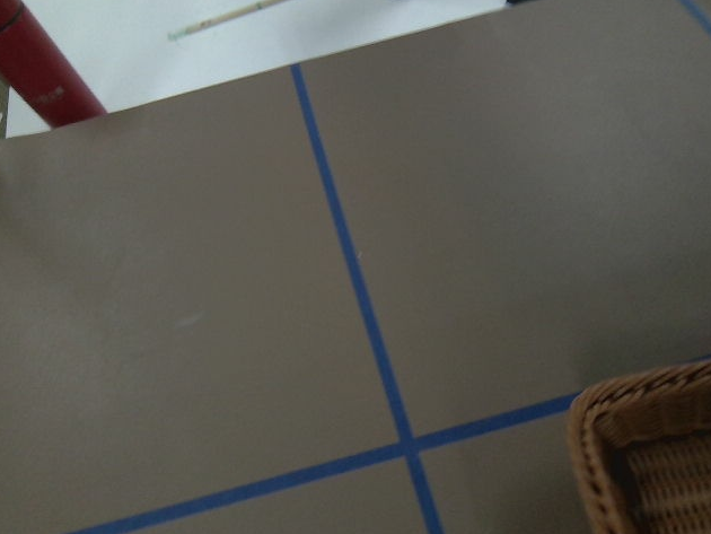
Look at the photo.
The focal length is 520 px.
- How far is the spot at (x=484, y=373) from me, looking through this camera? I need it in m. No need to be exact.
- It's 0.37 m away.
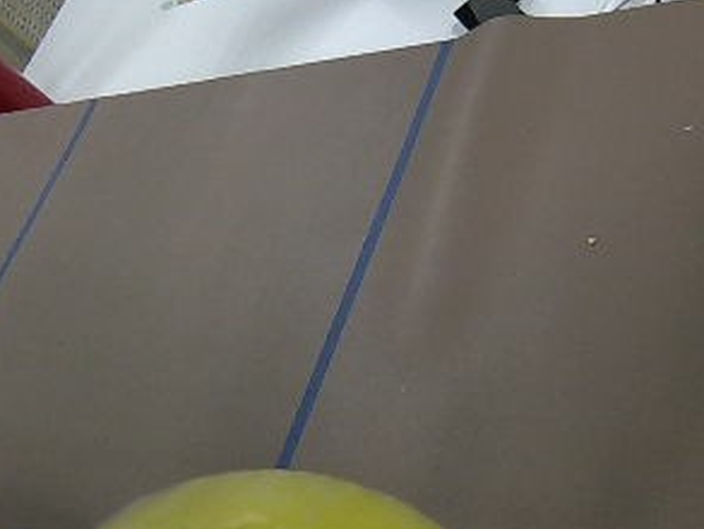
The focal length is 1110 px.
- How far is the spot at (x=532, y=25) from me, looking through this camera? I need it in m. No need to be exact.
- It's 0.71 m away.
